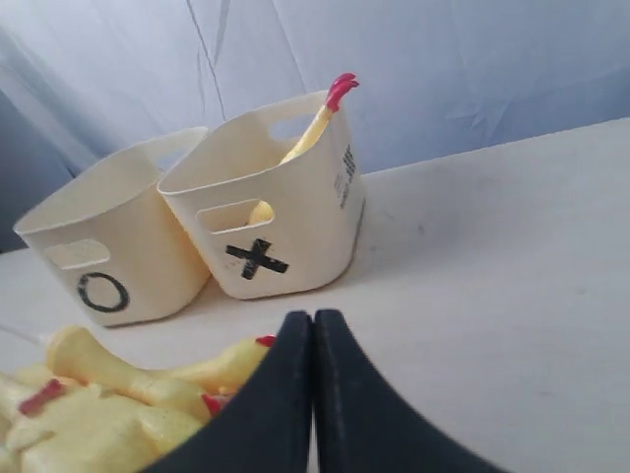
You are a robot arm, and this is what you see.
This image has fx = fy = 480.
(1) Looking at this photo, is the spot at pixel (593,145) farther from the camera than the spot at pixel (79,399)? Answer in JSON.
Solution: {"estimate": true}
(2) What's the depth to the spot at pixel (607,224), in inches? Answer in JSON.
Solution: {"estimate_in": 17.0}
(3) Does the spot at pixel (429,400) fall at a range of less than 6in from the camera? Answer in JSON.
Solution: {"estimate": false}
(4) How far away from the viewer does the spot at pixel (243,133) sit, in inches? Answer in JSON.
Solution: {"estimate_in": 25.6}
(5) Which of the spot at pixel (488,107) and the spot at pixel (95,206) is at the front, depth-wise? Answer in JSON.
Solution: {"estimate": "spot at pixel (95,206)"}
